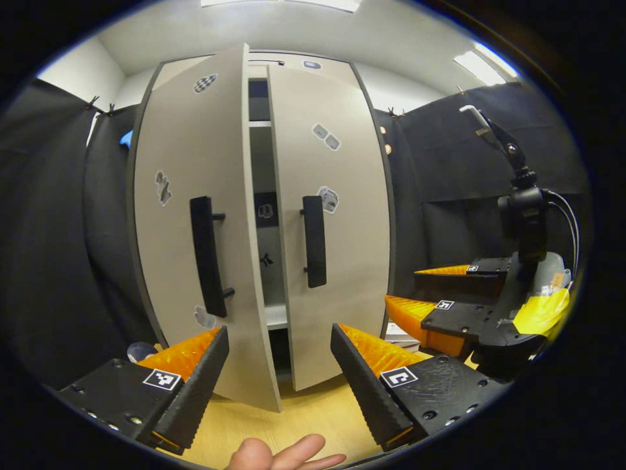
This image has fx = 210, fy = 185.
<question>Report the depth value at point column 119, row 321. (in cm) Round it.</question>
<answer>approximately 74 cm</answer>
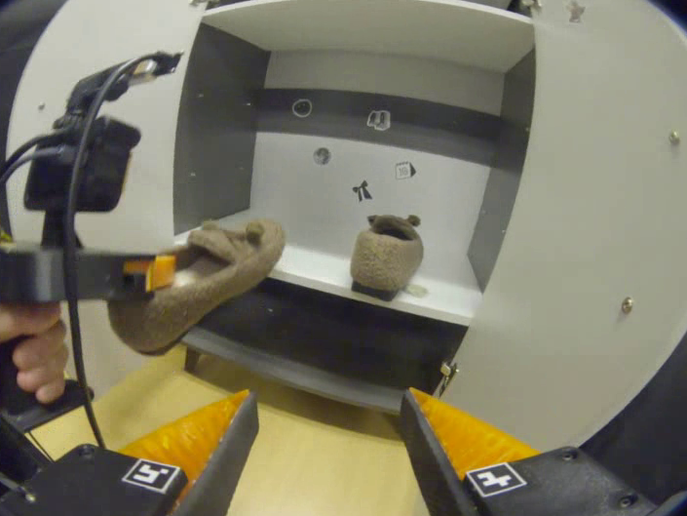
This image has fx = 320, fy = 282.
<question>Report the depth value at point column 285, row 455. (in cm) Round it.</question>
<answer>approximately 41 cm</answer>
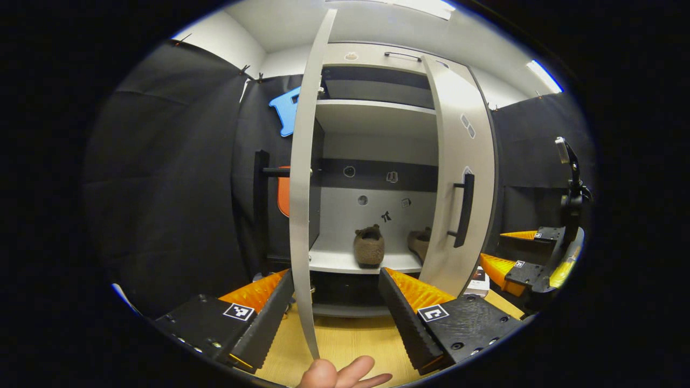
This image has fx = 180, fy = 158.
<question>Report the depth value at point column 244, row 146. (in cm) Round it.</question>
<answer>approximately 105 cm</answer>
